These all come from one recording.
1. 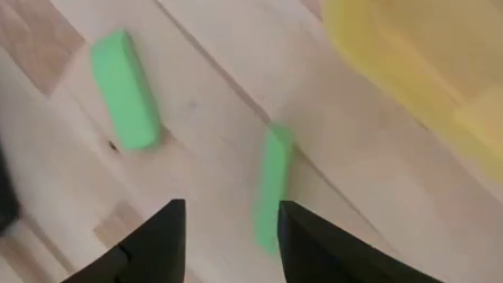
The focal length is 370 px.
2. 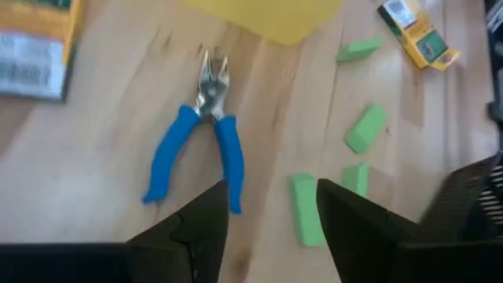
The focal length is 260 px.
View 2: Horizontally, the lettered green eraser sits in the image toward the right.
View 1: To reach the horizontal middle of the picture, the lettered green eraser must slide right.
